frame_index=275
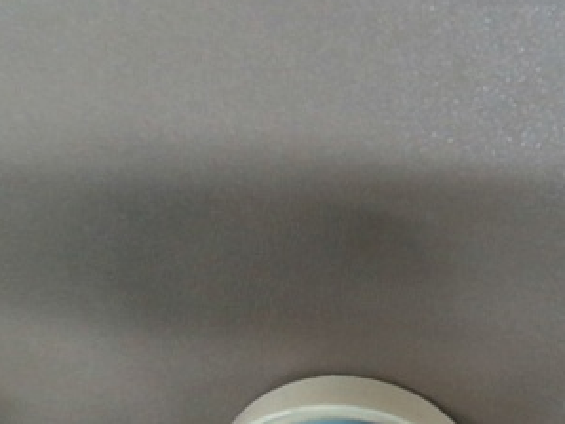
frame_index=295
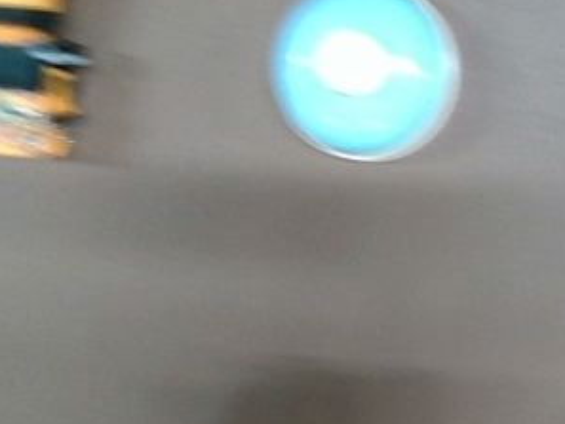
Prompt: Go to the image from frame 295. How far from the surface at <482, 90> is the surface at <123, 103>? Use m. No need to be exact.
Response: 0.14 meters

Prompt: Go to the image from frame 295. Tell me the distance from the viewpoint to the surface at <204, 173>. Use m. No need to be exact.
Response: 0.30 meters

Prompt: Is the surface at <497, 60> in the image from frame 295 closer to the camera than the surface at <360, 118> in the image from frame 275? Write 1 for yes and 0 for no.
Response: 0

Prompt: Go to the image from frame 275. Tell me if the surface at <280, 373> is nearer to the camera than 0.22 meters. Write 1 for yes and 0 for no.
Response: 1

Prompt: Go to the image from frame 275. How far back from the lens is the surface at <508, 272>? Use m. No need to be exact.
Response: 0.13 meters

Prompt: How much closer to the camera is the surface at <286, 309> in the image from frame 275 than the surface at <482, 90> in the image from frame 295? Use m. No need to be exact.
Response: 0.12 meters

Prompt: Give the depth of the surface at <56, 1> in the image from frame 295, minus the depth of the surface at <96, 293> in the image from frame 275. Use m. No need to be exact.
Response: 0.13 meters

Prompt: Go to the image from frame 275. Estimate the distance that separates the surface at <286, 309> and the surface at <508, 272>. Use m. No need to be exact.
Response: 0.04 meters

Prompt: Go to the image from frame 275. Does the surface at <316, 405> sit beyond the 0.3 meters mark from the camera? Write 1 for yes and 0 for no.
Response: 0

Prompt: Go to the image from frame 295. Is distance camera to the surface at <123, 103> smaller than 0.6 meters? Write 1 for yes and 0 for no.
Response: 1

